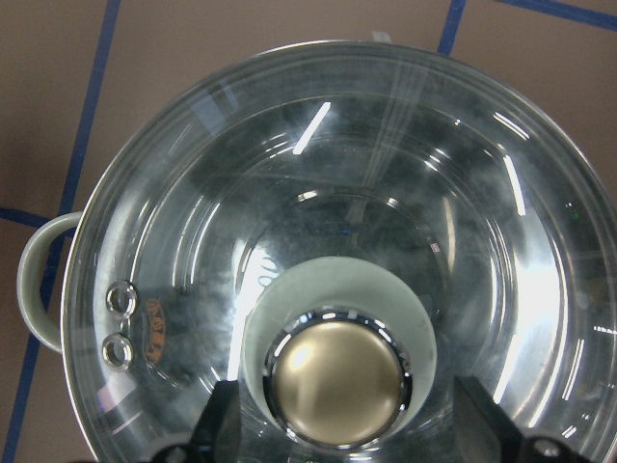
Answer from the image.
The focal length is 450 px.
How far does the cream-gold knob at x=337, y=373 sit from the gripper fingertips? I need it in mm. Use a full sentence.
From the end effector fingertips to the cream-gold knob at x=337, y=373 it is 33 millimetres.
